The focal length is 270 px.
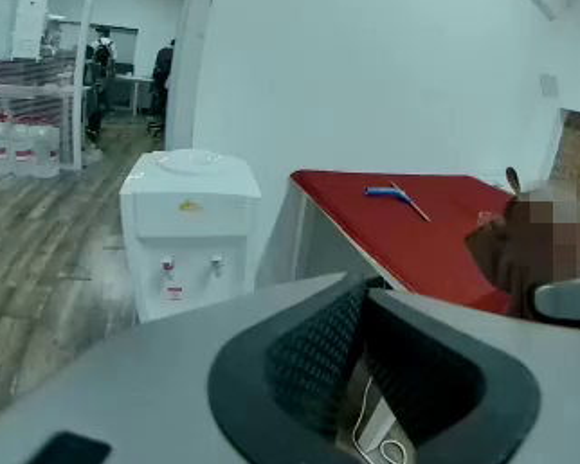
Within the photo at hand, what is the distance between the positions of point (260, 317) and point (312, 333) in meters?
0.02

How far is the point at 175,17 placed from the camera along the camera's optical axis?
4.15 metres

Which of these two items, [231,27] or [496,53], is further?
[496,53]

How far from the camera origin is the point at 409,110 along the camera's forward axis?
43.23 inches

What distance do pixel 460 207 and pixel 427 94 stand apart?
605 millimetres

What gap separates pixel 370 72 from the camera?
954mm

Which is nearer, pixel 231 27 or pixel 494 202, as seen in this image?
pixel 231 27

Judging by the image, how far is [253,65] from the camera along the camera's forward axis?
2.746ft

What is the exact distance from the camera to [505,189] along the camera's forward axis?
1.29m

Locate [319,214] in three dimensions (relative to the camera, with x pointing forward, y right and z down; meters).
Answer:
(1.171, 0.124, -0.071)

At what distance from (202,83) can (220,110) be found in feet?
0.36

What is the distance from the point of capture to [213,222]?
624 millimetres

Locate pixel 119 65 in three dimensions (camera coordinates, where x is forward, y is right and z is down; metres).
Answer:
(4.517, -3.533, -2.958)

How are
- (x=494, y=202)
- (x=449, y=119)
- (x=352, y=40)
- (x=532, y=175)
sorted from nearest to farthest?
(x=352, y=40)
(x=494, y=202)
(x=449, y=119)
(x=532, y=175)

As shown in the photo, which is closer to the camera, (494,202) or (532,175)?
(494,202)

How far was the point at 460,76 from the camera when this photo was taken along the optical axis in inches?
42.27

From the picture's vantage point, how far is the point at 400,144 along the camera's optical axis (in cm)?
118.2

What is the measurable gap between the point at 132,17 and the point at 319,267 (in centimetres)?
587.0

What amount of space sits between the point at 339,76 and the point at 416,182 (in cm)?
60.7

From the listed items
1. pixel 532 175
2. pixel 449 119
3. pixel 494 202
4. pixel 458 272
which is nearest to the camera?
pixel 458 272

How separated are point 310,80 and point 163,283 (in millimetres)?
818

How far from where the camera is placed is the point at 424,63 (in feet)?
3.25

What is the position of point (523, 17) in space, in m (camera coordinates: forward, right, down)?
(0.962, 1.467, -1.345)
